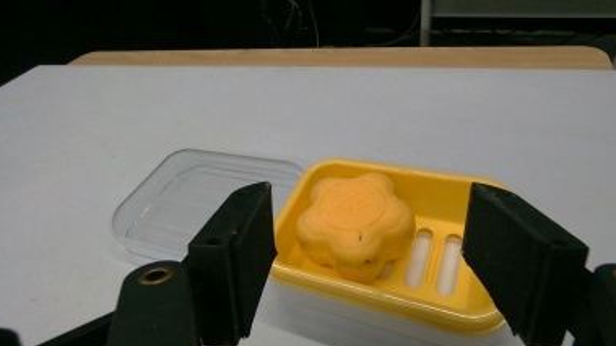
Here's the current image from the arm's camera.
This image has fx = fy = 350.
measured distance the yellow soap dish at (402,306) to the flower-shaped soap at (356,223) - 46 millimetres
depth of the flower-shaped soap - 181 millimetres
the flower-shaped soap breadth - 60 millimetres
